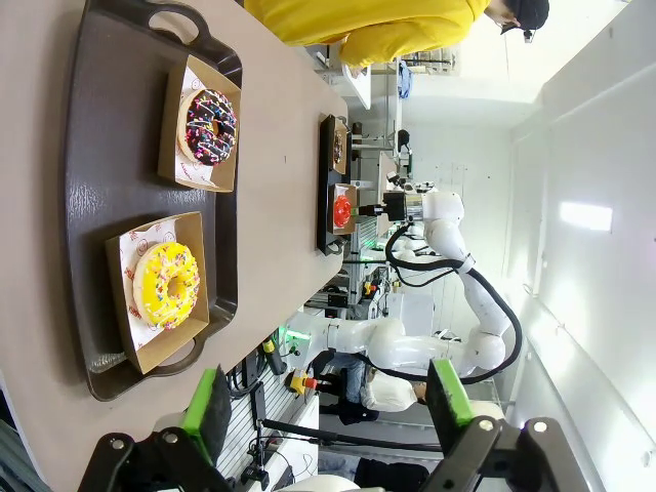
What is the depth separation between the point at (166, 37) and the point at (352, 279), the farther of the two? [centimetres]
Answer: approximately 224.7 centimeters
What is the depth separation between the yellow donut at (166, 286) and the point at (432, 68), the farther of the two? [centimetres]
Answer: approximately 389.3 centimeters
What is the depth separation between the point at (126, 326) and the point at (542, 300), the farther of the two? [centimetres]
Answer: approximately 336.2 centimeters
